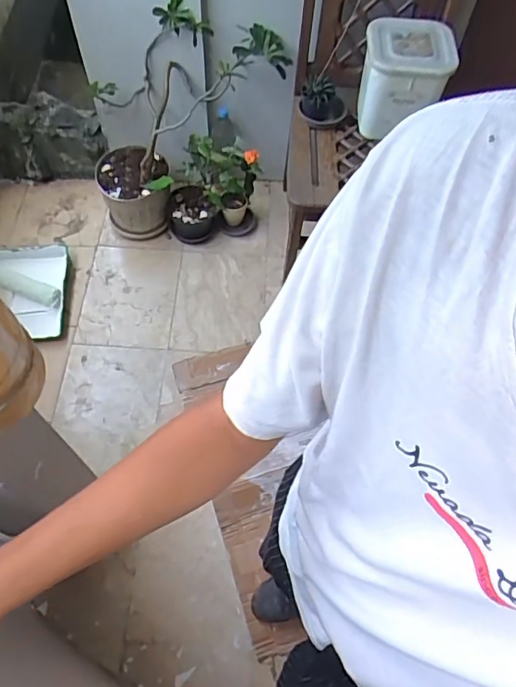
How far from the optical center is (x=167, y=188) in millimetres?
1688

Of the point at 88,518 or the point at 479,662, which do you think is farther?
the point at 88,518

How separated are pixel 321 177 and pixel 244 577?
106.4 cm

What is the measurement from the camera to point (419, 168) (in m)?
0.232

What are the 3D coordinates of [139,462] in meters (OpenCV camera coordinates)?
(-0.093, 0.093, 0.401)

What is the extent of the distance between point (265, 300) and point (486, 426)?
5.016ft

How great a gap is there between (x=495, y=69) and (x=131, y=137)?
1.161 metres

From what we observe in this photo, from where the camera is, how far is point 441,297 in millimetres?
239

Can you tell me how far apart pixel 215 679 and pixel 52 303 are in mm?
1196

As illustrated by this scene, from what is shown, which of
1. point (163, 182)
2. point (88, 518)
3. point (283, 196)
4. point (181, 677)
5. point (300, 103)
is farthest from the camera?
point (283, 196)

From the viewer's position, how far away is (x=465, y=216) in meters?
0.224

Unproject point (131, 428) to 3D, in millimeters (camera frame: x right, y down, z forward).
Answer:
(-376, 253, 1525)

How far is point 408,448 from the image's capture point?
298mm

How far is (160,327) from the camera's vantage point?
1673 millimetres

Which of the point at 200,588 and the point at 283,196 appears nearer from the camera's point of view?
the point at 200,588

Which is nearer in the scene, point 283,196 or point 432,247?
point 432,247

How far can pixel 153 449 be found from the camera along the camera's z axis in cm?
40.4

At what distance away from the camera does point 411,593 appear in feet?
1.154

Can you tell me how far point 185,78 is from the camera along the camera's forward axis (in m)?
1.587

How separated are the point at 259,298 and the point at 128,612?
3.308 ft

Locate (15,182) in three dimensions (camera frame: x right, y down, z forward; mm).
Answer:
(-953, -633, 2011)

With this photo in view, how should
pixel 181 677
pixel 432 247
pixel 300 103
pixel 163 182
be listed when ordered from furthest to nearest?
pixel 163 182, pixel 300 103, pixel 181 677, pixel 432 247

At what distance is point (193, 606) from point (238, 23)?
1.581 metres
